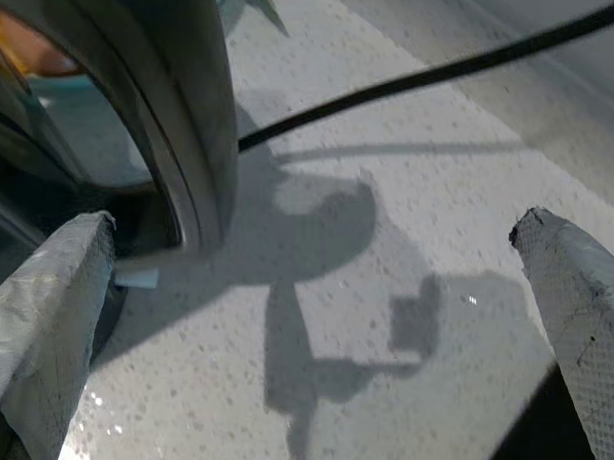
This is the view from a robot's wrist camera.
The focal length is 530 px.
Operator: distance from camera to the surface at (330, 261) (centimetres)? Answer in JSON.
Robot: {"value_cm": 29.3}
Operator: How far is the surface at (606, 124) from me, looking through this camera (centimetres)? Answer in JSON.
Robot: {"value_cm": 30.5}
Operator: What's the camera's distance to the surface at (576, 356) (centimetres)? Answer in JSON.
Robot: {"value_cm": 10.6}
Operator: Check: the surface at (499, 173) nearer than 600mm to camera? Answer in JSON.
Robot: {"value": true}
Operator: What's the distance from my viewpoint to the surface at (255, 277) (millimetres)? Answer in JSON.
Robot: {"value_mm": 285}
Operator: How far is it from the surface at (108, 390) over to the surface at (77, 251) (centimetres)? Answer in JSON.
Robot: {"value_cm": 17.4}
